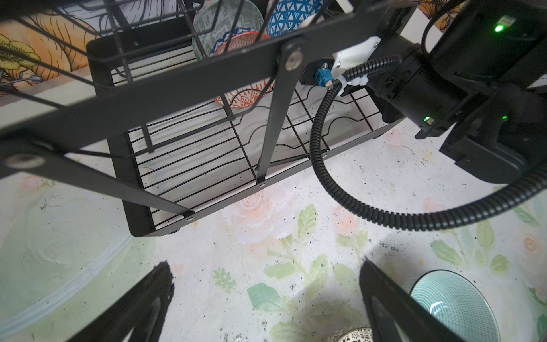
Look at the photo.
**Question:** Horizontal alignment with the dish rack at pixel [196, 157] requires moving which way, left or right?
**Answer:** left

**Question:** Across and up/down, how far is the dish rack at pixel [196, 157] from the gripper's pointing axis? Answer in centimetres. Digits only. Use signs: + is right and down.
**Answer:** -10.7, 3.9

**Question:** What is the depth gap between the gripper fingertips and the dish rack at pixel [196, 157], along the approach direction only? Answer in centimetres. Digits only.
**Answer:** 21.7

